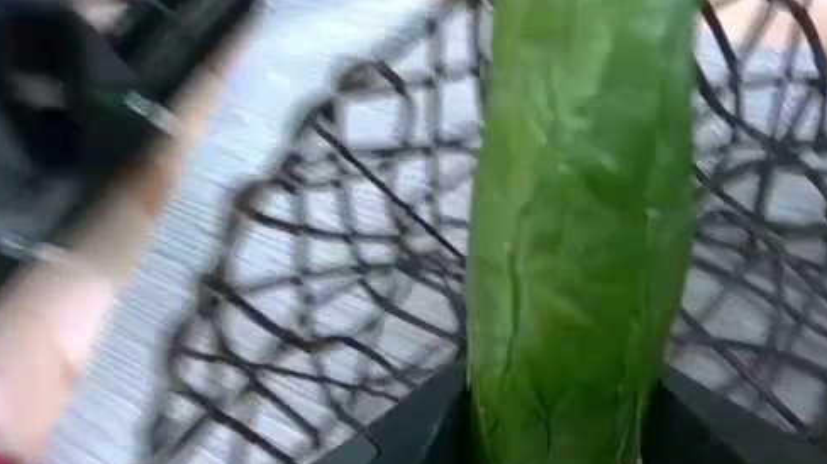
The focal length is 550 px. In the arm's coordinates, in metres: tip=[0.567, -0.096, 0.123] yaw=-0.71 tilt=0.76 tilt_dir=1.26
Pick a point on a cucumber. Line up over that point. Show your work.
Cucumber: at (578, 254)
Going straight down, the gripper lands at: (548, 385)
Gap right in the picture ≈ 0.014 m
Gap up in the picture ≈ 0.011 m
Picture right, in the arm's axes = (cos(yaw), sin(yaw)) = (cos(-0.71), sin(-0.71)) = (0.758, -0.652)
Picture up, in the arm's axes = (-sin(yaw), cos(yaw)) = (0.652, 0.758)
Move = gap right × picture right + gap up × picture up = 0.014 × (0.758, -0.652) + 0.011 × (0.652, 0.758) = (0.018, -0.001) m
Goal = tip + move = (0.567, -0.096) + (0.018, -0.001) = (0.585, -0.097) m
Length of the move = √(0.018² + (-0.001)²) = 0.018 m
Lined up to begin with (within 0.02 m)? 0.018 < 0.02, so yes
